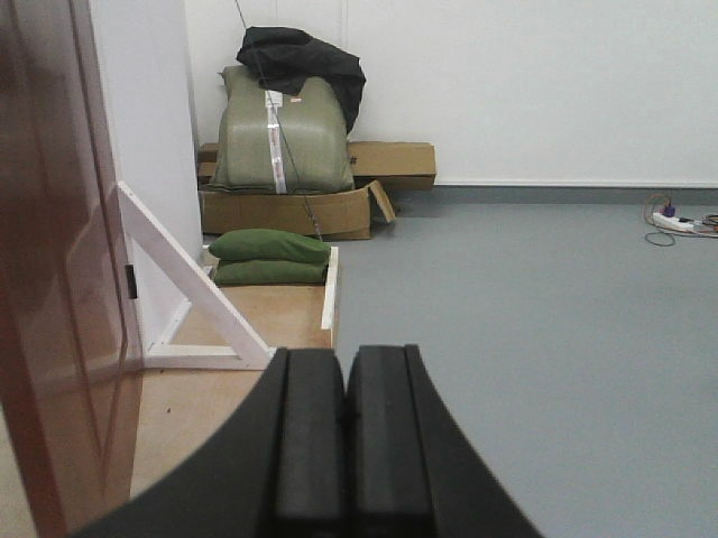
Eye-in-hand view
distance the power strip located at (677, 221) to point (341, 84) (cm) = 180
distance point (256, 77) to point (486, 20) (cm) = 116
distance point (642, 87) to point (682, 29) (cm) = 31
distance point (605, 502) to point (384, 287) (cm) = 112
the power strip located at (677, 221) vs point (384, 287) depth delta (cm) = 61
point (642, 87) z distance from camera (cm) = 286
